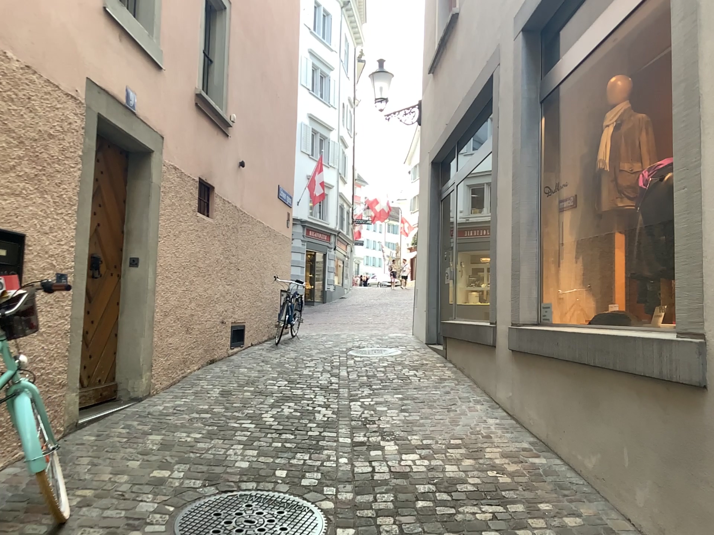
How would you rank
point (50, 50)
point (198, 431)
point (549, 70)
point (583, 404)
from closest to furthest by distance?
point (583, 404), point (50, 50), point (198, 431), point (549, 70)

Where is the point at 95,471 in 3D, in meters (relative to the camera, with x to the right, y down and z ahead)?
(-1.39, 1.10, 3.22)

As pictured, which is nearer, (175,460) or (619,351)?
(619,351)

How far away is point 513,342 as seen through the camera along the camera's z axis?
4504mm

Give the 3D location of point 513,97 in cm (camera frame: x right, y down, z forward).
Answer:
(127, -134, 468)

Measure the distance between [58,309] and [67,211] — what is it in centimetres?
62

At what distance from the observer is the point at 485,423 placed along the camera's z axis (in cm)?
436

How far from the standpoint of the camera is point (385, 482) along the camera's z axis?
327 centimetres

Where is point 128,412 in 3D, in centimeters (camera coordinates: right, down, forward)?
(-167, 109, 447)

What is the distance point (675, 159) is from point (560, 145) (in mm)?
2228

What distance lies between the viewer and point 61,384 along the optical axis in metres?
3.77

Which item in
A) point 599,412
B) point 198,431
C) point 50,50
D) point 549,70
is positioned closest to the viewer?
point 599,412

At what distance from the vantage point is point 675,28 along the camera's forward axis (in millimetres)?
2516

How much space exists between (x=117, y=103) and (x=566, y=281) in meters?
3.71

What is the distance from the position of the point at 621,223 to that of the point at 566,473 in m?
1.77

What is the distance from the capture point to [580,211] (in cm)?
461

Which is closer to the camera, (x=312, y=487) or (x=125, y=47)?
(x=312, y=487)

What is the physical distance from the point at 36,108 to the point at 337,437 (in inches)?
109

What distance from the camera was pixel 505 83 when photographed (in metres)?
4.78

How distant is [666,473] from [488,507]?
0.85m

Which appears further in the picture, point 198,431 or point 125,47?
point 125,47

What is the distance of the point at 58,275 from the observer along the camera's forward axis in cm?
372

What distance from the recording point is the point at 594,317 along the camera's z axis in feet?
14.2
